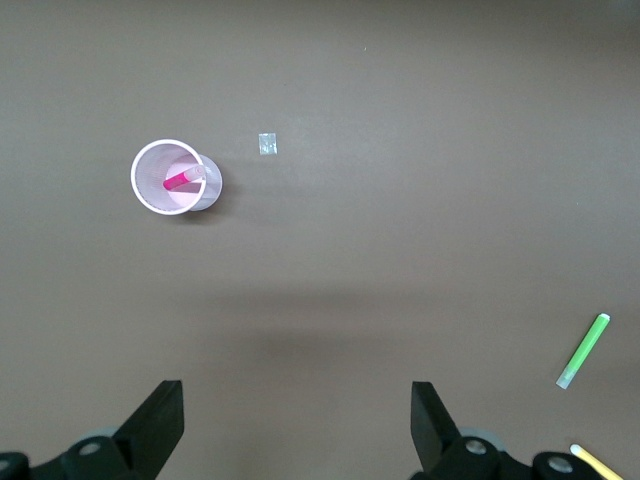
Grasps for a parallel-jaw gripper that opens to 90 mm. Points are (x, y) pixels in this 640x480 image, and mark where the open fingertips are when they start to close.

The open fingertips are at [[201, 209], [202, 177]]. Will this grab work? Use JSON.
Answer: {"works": false, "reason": "finger_hits_object"}

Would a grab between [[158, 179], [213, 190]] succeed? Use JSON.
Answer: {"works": true}

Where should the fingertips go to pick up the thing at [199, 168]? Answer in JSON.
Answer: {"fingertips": [[186, 191], [217, 195]]}

